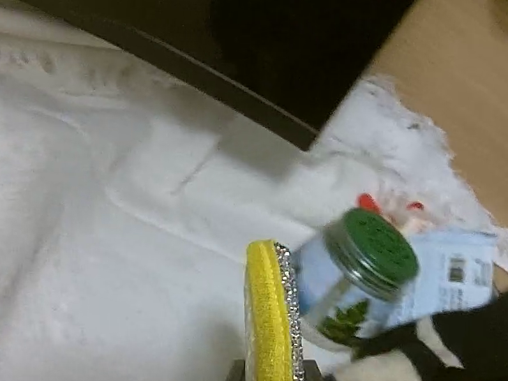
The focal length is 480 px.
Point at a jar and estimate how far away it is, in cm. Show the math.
Location: (355, 268)
Edges: (316, 236), (384, 325)
Span in the image = √((384 − 316)² + (325 − 236)²) = 112 px
True span ≈ 7.4 cm
Depth = focal length × true span ÷ span in the image = 480 × 7.4 ÷ 112 = 31.7 cm
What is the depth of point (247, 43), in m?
0.28
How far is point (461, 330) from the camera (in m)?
0.29
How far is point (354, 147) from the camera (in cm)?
40.4
